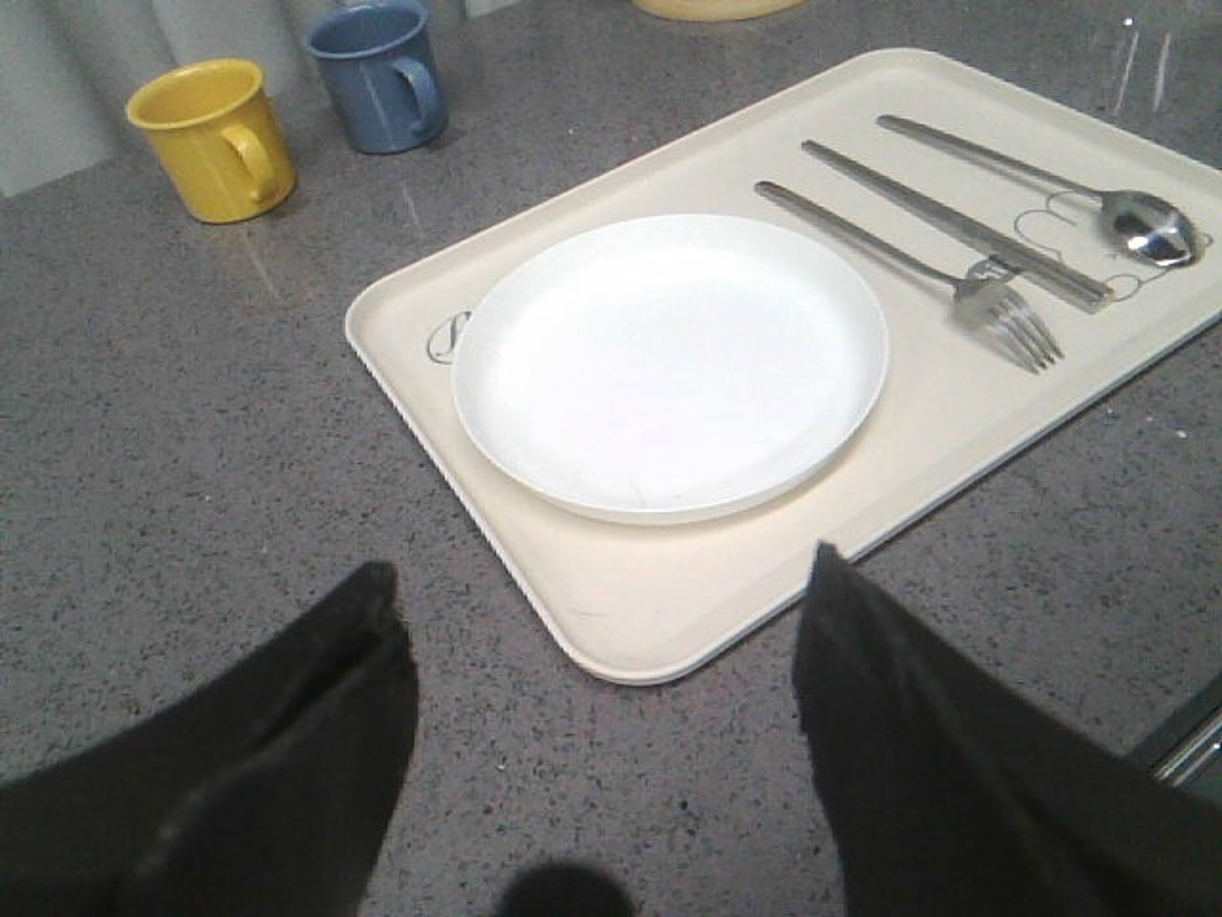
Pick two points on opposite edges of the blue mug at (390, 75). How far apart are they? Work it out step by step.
Actual size ≈ 6.5 cm
Edges: (328, 87), (435, 67)
Size in pixels = √((435 - 328)² + (87 - 67)²) = 109 px
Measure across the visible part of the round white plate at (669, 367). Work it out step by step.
Actual size ≈ 18.0 cm
Edges: (453, 368), (884, 368)
Size in pixels = 884 - 453 = 431 px
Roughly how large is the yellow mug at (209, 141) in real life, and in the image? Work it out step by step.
Actual size ≈ 9.3 cm
Edges: (185, 66), (236, 220)
Size in pixels = √((236 - 185)² + (220 - 66)²) = 162 px
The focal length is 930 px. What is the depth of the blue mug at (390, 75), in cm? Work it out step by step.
Distance from the camera = focal length · actual size / size in pixels = 930 · 6.5 / 109 = 55.5 cm
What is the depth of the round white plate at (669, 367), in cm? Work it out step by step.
Distance from the camera = focal length · actual size / size in pixels = 930 · 18.0 / 431 = 38.8 cm
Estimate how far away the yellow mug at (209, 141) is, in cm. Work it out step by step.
Distance from the camera = focal length · actual size / size in pixels = 930 · 9.3 / 162 = 53.4 cm
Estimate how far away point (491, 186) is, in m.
0.54
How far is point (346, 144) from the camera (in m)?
0.60
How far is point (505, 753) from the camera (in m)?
0.30
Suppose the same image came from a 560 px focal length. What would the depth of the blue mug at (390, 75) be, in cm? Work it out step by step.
Distance from the camera = focal length · actual size / size in pixels = 560 · 6.5 / 109 = 33.4 cm
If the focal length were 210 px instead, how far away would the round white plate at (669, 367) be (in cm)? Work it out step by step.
Distance from the camera = focal length · actual size / size in pixels = 210 · 18.0 / 431 = 8.8 cm
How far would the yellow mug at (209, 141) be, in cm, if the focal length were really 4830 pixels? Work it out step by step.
Distance from the camera = focal length · actual size / size in pixels = 4830 · 9.3 / 162 = 277.3 cm
